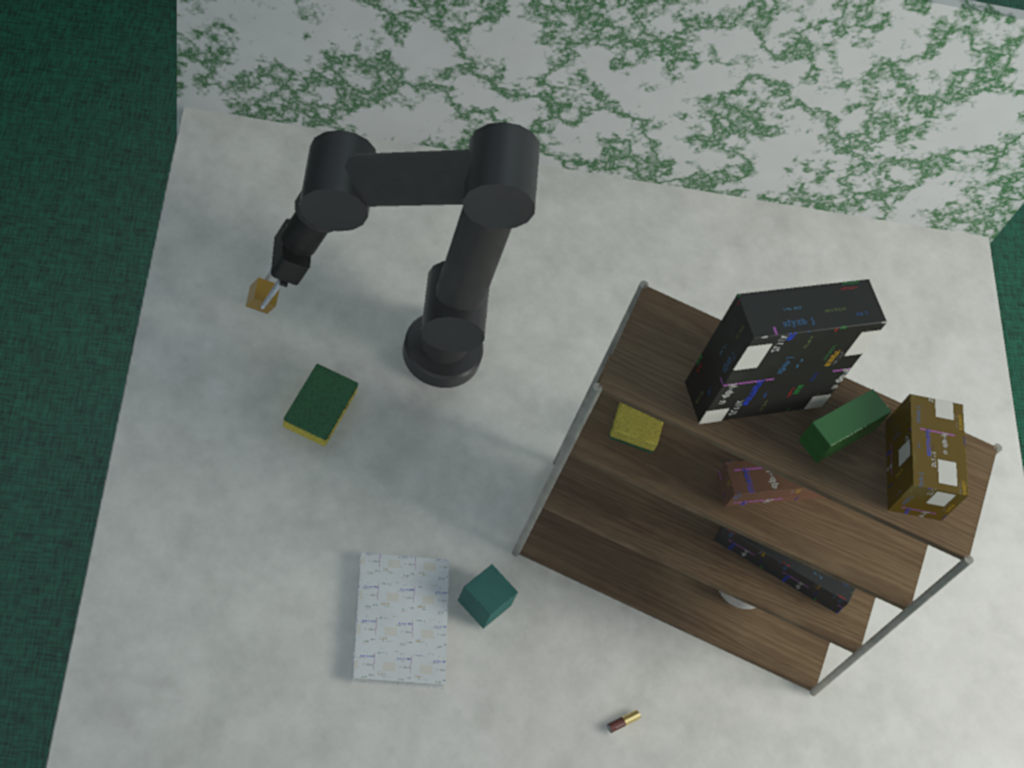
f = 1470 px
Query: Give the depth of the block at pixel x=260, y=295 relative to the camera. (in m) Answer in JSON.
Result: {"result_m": 2.22}
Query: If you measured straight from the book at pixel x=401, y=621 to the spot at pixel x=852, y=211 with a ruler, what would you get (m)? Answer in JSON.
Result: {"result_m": 1.16}
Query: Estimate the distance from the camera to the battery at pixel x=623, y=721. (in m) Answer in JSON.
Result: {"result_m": 2.10}
